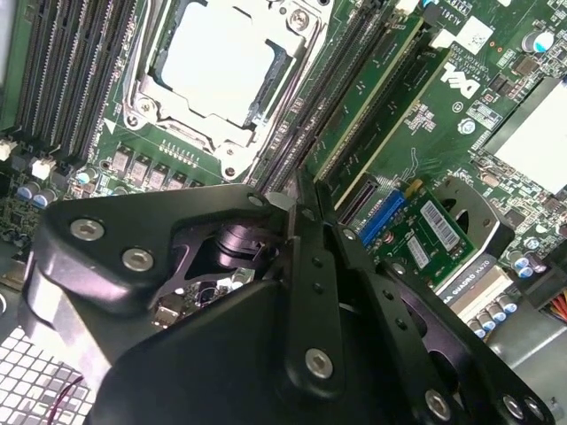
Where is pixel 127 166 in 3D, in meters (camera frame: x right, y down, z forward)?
(-0.083, -0.024, 0.188)

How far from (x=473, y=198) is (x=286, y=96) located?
96 mm

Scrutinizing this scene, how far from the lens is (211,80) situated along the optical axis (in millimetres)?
163

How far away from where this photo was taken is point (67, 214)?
0.244ft

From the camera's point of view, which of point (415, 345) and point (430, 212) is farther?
point (430, 212)

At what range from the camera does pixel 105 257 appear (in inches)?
2.75

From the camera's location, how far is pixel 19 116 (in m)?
0.18

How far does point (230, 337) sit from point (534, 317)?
9.03 inches

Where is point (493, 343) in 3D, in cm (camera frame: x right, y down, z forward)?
(14.4, 9.2, 23.7)

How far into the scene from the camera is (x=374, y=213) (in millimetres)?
202

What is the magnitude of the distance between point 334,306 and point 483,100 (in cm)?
14.4

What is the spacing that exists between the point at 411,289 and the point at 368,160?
6.3cm

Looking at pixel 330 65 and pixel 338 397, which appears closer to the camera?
pixel 338 397

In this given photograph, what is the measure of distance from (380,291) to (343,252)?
0.080 feet

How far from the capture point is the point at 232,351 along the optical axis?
2.67 inches

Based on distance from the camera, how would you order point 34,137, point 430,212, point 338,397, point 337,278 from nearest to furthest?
point 338,397
point 337,278
point 430,212
point 34,137

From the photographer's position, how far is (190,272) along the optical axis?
0.362ft

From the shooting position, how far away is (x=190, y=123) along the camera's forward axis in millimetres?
174

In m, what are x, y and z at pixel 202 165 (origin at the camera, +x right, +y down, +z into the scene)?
(-0.043, -0.024, 0.191)

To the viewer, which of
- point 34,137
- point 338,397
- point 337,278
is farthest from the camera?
point 34,137

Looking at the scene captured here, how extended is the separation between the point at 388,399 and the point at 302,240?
1.98 inches

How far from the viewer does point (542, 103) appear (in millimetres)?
159

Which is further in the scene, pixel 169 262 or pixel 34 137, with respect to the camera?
pixel 34 137
